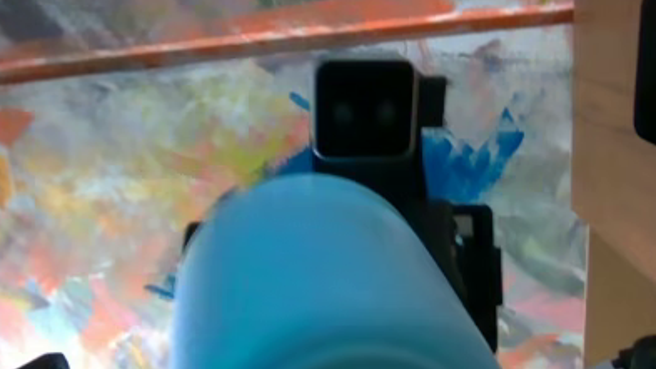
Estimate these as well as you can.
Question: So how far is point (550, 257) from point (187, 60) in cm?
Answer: They're about 81 centimetres apart.

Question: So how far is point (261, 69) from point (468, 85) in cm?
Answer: They're about 38 centimetres apart.

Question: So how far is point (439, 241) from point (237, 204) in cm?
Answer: They're about 7 centimetres apart.

